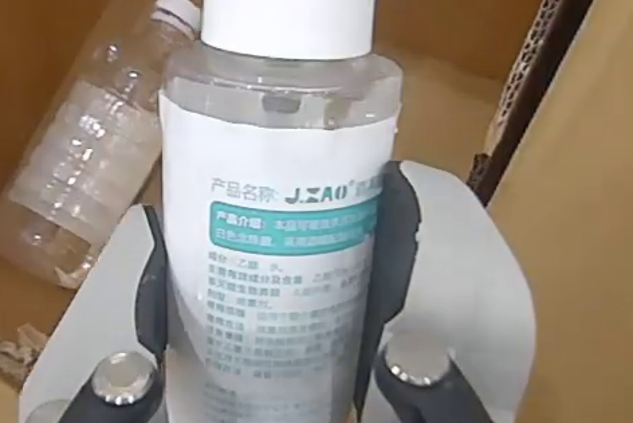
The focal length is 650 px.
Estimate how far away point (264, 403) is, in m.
0.110
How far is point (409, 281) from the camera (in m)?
0.095
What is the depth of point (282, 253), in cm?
10.0
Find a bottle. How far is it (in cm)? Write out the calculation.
Location: (280, 110)
Edges: (161, 98), (394, 130)
Span in the image = √((394 − 161)² + (130 − 98)²) = 235 px
Physical span ≈ 3.6 cm
Distance from the camera = focal length × physical span ÷ span in the image = 650 × 3.6 ÷ 235 = 10.0 cm
